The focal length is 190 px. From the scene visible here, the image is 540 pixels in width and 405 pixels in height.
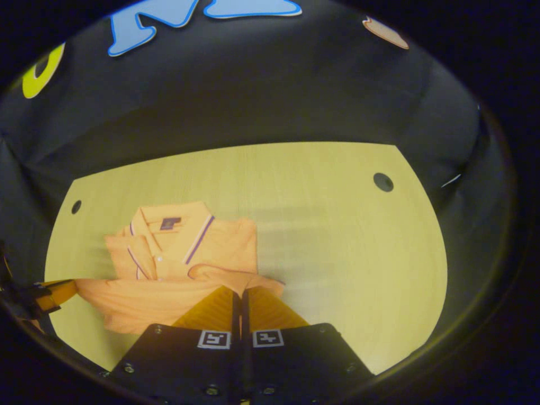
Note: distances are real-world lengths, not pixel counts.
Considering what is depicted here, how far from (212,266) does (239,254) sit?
4.8 centimetres

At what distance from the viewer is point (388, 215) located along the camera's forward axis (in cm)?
31.5

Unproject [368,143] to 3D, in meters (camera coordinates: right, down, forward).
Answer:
(0.283, -0.185, 0.426)

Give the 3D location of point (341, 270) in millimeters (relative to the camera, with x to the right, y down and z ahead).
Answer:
(121, 121, 258)

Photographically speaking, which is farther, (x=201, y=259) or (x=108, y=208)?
(x=108, y=208)

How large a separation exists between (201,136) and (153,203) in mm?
205

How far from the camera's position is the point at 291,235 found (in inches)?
11.59

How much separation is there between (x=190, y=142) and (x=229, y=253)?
30.4cm

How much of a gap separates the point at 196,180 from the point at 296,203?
21.9 centimetres

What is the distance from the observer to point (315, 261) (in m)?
0.268

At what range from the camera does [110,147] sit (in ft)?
1.057

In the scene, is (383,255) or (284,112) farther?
(284,112)

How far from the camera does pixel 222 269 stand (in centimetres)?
25.4

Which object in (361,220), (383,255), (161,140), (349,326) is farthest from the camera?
(161,140)

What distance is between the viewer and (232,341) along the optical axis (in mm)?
57

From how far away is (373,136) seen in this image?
39.9cm

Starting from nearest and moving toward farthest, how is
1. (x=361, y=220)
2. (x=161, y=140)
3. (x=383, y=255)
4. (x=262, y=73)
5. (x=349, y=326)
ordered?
(x=349, y=326) < (x=262, y=73) < (x=383, y=255) < (x=361, y=220) < (x=161, y=140)

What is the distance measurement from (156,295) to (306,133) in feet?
1.545

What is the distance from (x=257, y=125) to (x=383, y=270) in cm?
40.8

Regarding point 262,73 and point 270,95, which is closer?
point 262,73

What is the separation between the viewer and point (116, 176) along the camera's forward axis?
378 millimetres

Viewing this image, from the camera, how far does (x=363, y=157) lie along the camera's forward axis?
0.408 m

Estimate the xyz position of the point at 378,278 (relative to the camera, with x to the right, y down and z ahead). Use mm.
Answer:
(195, 143, 243)
